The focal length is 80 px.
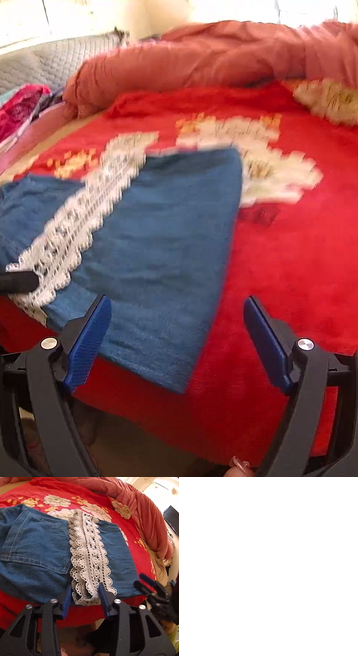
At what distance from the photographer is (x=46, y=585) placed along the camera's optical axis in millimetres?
87

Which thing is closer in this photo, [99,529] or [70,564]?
[70,564]

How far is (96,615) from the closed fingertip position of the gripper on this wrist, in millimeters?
66

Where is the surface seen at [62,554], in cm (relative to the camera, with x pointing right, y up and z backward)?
(-4.1, 1.8, -12.5)

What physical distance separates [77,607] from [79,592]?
0.033 m

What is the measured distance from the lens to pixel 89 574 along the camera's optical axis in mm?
118

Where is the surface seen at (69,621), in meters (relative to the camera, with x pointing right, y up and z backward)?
(-0.032, -0.093, -0.119)

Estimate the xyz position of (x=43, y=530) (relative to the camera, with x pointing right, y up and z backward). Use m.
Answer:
(-0.074, 0.059, -0.115)

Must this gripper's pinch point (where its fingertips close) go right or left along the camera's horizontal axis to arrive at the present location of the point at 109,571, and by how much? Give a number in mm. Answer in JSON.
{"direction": "right", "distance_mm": 43}

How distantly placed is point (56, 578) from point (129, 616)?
0.291 ft

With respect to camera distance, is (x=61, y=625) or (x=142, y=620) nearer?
(x=142, y=620)

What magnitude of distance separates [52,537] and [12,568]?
3.46 inches

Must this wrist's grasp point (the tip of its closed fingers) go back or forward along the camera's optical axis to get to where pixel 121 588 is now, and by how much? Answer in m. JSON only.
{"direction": "forward", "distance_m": 0.022}

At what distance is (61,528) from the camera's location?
14.7 cm

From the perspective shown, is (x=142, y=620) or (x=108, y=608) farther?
(x=108, y=608)

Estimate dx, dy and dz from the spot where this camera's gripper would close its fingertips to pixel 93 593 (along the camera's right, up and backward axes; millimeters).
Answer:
(13, -4, 24)

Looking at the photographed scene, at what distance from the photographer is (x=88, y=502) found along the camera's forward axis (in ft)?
1.132

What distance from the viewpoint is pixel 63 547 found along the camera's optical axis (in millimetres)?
133

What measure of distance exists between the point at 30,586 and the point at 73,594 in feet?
0.180

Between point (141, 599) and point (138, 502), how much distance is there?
70.9cm

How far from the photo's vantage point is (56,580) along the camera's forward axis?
9.7 cm

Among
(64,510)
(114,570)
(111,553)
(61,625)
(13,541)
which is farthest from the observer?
(64,510)

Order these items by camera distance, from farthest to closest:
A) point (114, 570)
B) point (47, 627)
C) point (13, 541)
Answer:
point (114, 570) → point (13, 541) → point (47, 627)

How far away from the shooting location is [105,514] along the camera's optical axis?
0.359 metres

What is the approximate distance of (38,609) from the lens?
6.6 cm

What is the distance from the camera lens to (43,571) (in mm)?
88

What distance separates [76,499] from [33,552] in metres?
0.377
